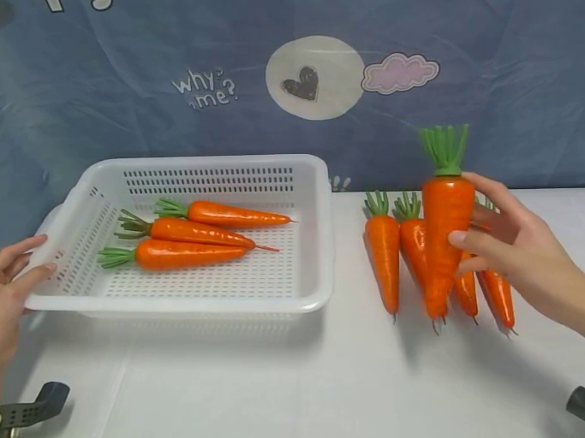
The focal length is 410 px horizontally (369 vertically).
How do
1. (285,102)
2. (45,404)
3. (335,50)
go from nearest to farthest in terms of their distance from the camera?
(45,404) < (335,50) < (285,102)

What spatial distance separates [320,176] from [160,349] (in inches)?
12.19

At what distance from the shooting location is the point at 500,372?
0.469 meters

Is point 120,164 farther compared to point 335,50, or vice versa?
point 120,164

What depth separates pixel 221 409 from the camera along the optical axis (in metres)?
0.439

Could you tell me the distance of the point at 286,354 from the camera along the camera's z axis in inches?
19.19

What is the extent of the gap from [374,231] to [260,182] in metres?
0.181

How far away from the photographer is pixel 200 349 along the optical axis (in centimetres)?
49.3

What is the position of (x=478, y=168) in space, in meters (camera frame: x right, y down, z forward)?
(0.281, -0.087, 0.642)

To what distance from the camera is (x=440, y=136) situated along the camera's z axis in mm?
377

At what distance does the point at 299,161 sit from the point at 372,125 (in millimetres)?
116

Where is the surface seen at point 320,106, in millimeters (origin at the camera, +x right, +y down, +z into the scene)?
(38, -168, 553)

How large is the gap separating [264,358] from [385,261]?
0.654ft

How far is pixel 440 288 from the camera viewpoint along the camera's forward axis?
0.395 meters

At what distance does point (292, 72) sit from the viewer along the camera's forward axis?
51.4 centimetres

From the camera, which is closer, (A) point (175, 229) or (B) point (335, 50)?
(B) point (335, 50)

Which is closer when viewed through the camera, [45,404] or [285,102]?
[45,404]

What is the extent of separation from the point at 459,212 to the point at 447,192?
0.91 inches

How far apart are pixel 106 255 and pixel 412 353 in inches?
16.09

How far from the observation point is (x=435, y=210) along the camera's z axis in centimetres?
38.4

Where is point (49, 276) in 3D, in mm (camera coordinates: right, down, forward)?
(-279, 74, 466)

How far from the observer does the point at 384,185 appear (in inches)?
26.88

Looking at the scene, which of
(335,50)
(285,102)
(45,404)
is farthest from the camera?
(285,102)
